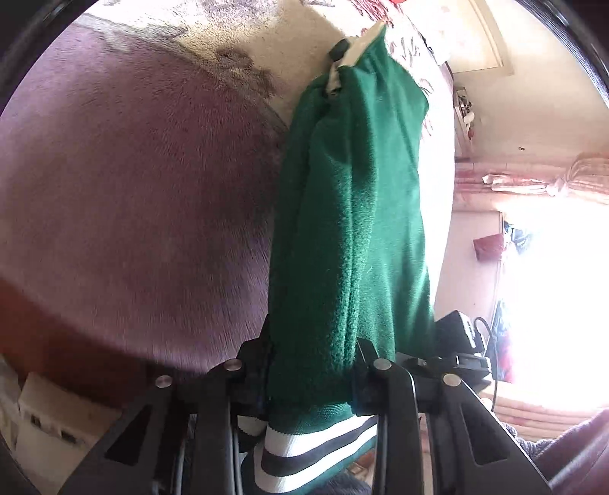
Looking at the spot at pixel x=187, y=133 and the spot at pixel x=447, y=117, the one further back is the spot at pixel x=447, y=117.
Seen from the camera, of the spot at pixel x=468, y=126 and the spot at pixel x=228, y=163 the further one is the spot at pixel x=468, y=126.
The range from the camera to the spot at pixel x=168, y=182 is 18.1 centimetres.
